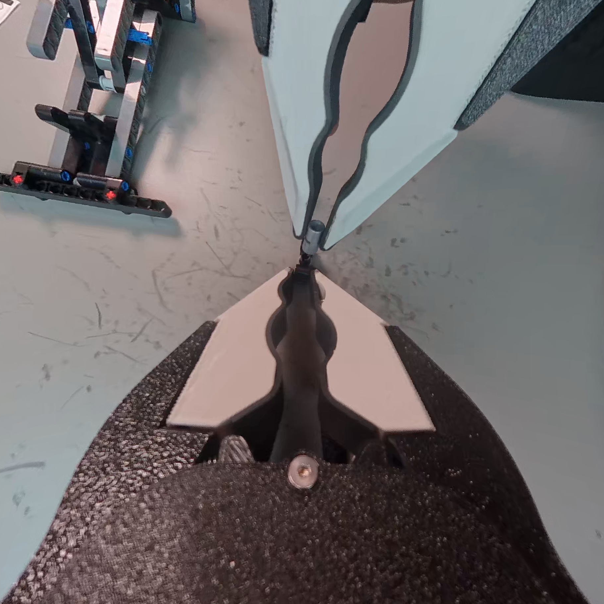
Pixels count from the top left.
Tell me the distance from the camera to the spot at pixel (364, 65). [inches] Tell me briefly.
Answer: Roughly 7.5 inches from the viewpoint.
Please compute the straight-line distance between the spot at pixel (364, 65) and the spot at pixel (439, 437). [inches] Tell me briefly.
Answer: My estimate is 9.4 inches.
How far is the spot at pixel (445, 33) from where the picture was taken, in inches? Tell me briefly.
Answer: I'd estimate 2.6 inches.
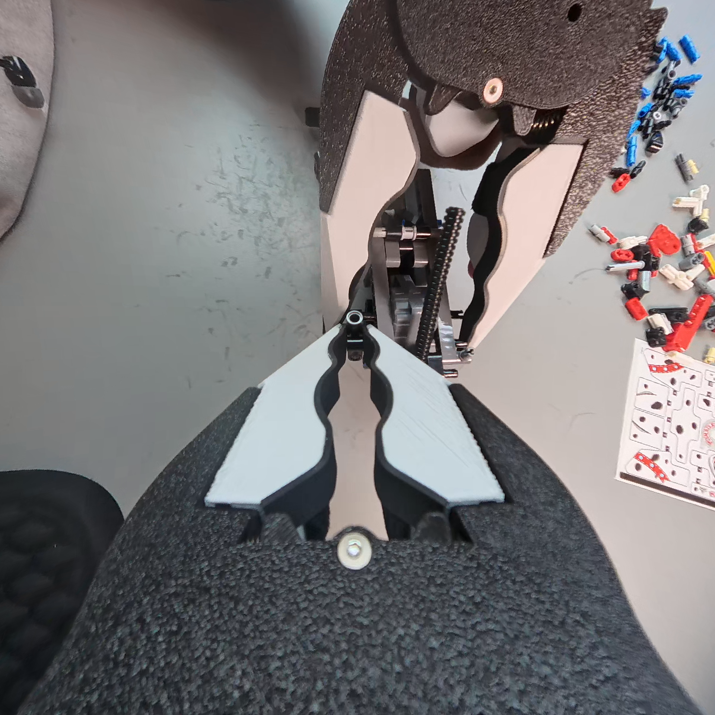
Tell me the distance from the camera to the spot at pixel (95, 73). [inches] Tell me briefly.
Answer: Roughly 7.7 inches from the viewpoint.
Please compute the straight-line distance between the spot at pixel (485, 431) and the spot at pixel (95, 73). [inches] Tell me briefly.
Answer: My estimate is 12.3 inches.
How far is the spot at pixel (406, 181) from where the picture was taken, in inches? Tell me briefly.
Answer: I'd estimate 4.5 inches.
